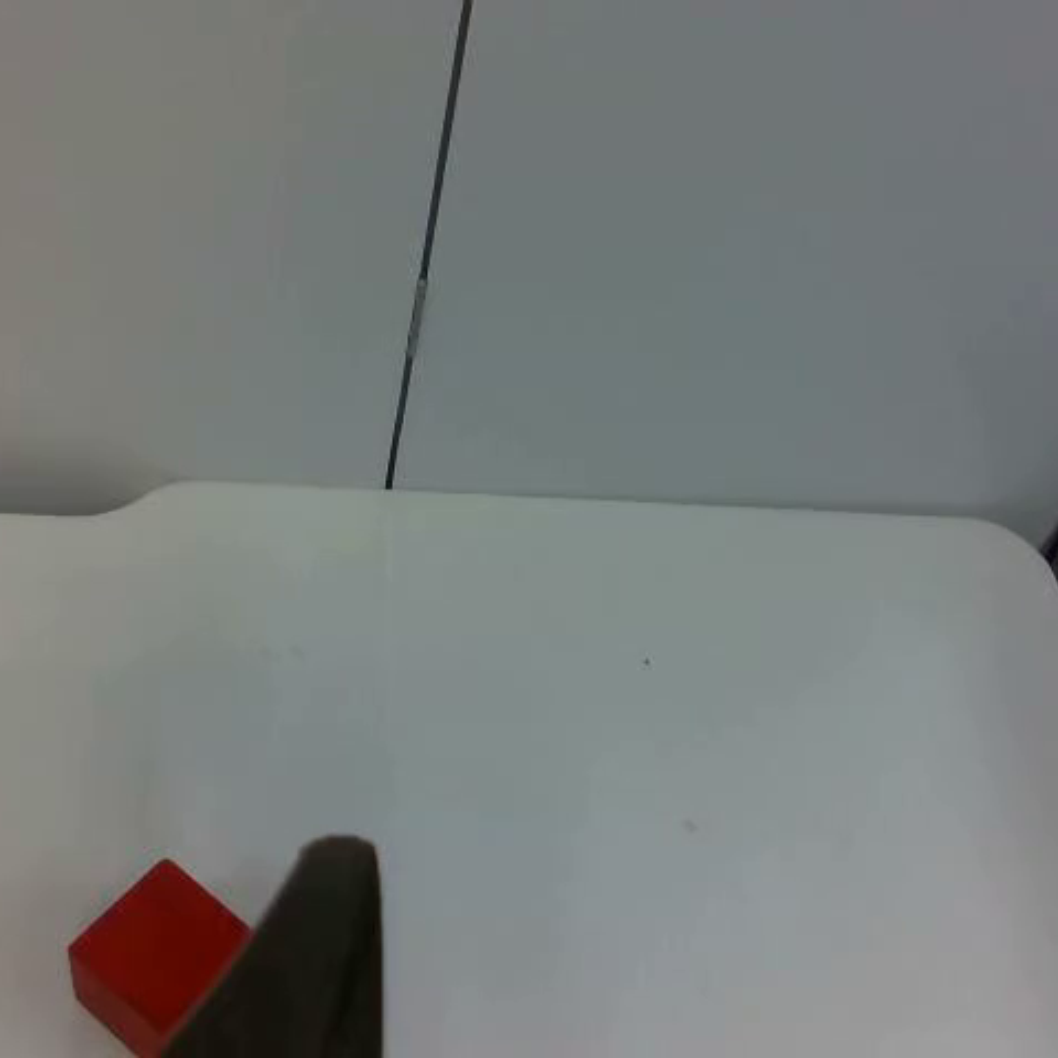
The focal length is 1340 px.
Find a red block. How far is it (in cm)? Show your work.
Location: (157, 951)
Edges: (99, 1019), (206, 890)
Apparent size = sqrt((206 - 99)**2 + (1019 - 890)**2) = 168 px
Physical size ~ 6.3 cm
Depth = focal length * physical size / apparent size = 1340 * 6.3 / 168 = 50.2 cm
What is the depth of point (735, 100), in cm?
56.5
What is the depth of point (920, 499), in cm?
77.3
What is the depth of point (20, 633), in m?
0.638
